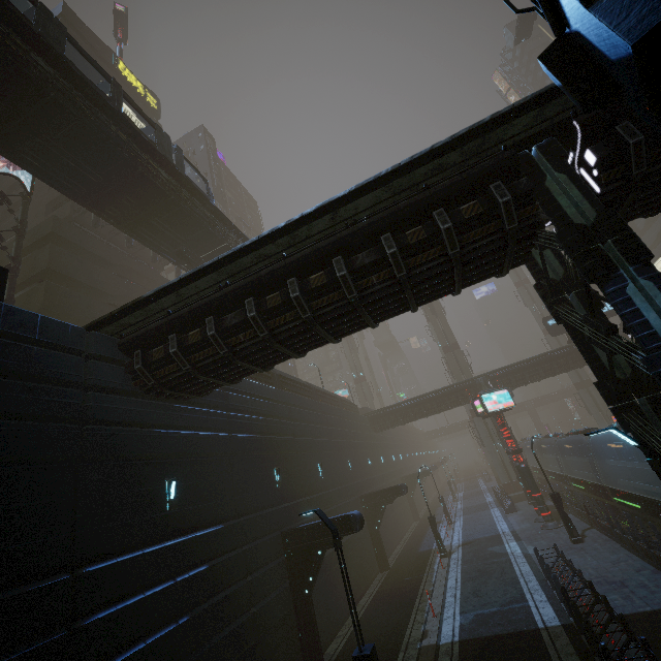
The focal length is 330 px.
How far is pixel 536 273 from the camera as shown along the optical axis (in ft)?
31.4

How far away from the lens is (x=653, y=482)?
1745 centimetres

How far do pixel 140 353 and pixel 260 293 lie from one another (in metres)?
4.18

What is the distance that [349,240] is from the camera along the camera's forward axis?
331 inches

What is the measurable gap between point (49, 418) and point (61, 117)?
14104 millimetres

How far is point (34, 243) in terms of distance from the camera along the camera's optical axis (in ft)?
73.6

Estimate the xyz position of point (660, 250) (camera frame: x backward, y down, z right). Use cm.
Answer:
(-5609, -1359, 5601)

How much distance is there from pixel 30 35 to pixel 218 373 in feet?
48.9

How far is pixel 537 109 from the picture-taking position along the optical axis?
716 centimetres

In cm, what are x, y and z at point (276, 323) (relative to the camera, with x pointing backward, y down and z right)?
(-902, -18, -148)

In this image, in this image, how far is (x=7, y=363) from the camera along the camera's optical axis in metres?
7.43

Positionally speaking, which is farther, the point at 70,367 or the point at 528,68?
the point at 528,68

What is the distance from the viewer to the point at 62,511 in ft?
24.6

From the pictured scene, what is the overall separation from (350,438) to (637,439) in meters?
22.5

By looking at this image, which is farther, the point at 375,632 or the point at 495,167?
the point at 375,632

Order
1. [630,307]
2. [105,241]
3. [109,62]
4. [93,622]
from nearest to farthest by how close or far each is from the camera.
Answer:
[630,307] → [93,622] → [105,241] → [109,62]

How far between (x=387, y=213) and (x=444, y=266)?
6.38 ft

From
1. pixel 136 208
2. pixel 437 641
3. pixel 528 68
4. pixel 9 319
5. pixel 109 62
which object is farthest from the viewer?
pixel 528 68

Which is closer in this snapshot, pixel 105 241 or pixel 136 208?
pixel 136 208

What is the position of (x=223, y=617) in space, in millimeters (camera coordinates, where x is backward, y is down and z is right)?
(-10062, 8726, -3255)

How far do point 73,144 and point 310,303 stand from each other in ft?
50.7

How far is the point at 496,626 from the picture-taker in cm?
1227

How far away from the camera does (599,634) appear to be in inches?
337
